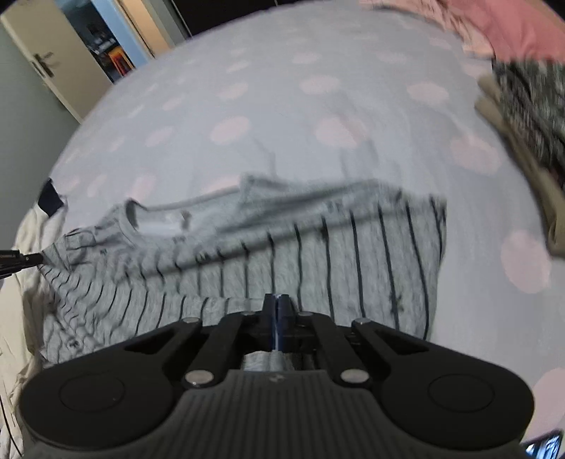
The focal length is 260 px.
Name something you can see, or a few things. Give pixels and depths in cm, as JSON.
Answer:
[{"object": "bed", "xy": [317, 71], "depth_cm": 42.1}]

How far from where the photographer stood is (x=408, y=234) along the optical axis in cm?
20.6

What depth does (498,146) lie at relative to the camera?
0.237 meters

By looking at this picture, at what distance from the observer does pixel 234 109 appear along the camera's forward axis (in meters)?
0.421

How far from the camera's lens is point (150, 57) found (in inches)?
95.59

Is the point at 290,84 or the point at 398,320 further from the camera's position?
the point at 290,84

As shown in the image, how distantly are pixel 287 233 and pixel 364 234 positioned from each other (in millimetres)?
70

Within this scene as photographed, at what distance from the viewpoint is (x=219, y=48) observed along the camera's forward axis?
691 millimetres

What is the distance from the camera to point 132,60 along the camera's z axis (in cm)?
238.6

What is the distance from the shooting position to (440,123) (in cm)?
28.1

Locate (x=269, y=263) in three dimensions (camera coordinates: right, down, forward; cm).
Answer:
(-0.9, 2.3, 23.9)

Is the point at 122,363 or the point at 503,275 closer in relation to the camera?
the point at 122,363

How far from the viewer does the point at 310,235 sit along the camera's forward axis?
0.239 meters

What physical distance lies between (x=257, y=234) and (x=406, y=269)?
13.9cm

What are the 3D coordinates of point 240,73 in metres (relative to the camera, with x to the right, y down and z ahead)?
(-0.091, -0.377, 0.512)

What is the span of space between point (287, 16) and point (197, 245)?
0.987m

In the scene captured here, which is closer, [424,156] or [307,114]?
[424,156]

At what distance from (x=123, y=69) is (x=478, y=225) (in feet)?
13.060
